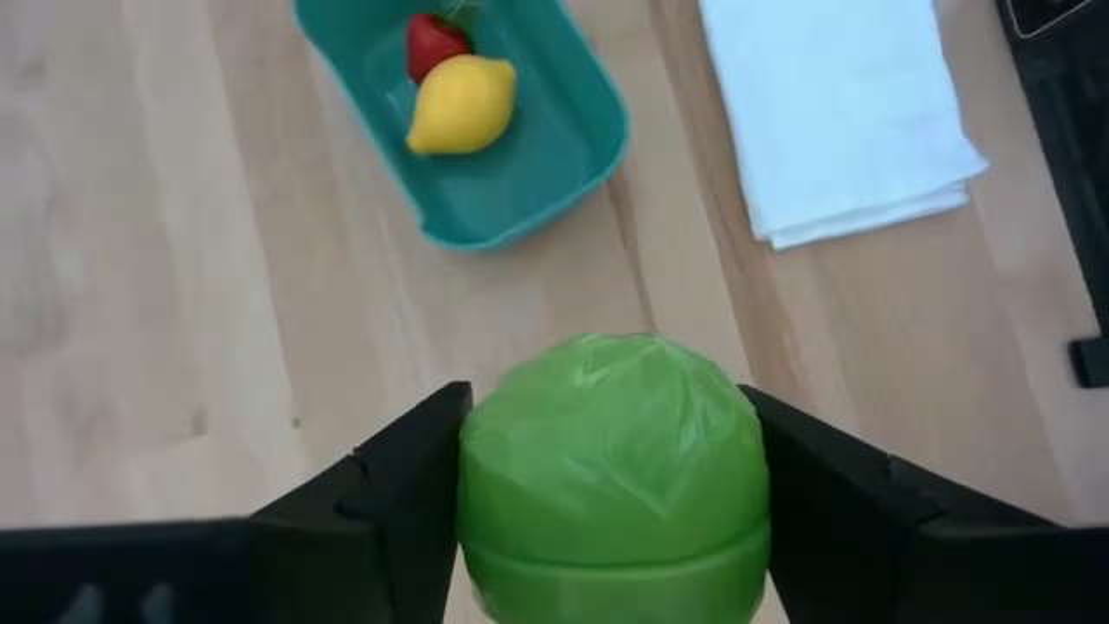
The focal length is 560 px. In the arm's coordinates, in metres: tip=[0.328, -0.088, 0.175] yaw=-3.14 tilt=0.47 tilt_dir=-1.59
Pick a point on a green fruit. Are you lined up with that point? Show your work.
Green fruit: pixel (610, 472)
Spot straight below the gripper: (611, 415)
Error right in the image ≈ -0.004 m
Error up in the image ≈ -0.005 m
Image right, in the arm's axes = (cos(yaw), sin(yaw)) = (cos(-3.14), sin(-3.14)) = (-1.000, -0.002)
Image up, in the arm's axes = (-sin(yaw), cos(yaw)) = (0.002, -1.000)
Move = error right × image right + error up × image up = -0.004 × (-1.000, -0.002) + (-0.005) × (0.002, -1.000) = (0.004, 0.005) m
Goal = tip + move = (0.328, -0.088) + (0.004, 0.005) = (0.332, -0.083) m
Length of the move = √(0.004² + 0.005²) = 0.006 m
Lined up (within 0.02 m)? 0.006 < 0.02, so yes
